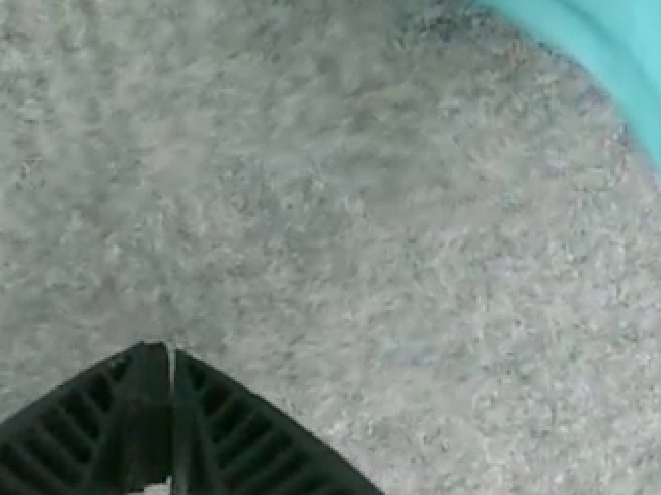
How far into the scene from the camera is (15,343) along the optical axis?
0.757ft

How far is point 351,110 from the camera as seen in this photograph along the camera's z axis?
226 mm

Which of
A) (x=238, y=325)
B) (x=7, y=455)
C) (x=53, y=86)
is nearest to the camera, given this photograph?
(x=7, y=455)

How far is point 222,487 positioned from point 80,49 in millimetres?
139

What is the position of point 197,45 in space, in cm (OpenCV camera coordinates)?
(-3.2, -4.8, 21.5)

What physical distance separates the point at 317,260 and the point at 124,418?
0.121 meters

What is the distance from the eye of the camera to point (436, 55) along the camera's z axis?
0.225 metres

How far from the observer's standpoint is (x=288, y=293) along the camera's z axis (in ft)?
0.779

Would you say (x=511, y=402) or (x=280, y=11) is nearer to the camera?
(x=280, y=11)

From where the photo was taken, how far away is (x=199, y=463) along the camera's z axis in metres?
0.113

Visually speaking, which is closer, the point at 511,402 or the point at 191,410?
the point at 191,410

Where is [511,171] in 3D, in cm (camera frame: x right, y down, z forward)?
(4.6, -1.9, 23.8)

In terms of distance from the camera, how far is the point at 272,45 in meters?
0.218

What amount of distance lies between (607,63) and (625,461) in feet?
0.435

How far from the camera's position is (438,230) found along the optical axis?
23.9cm

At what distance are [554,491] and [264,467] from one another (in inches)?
7.06

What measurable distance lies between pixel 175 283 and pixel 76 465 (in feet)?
0.421

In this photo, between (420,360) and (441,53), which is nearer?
(441,53)

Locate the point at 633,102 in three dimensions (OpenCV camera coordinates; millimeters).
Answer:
(59, -28, 186)

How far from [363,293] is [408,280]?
12mm

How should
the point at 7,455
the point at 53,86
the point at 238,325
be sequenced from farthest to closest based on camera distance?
the point at 238,325 → the point at 53,86 → the point at 7,455

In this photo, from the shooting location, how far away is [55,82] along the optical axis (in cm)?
21.2

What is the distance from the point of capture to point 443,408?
254 millimetres
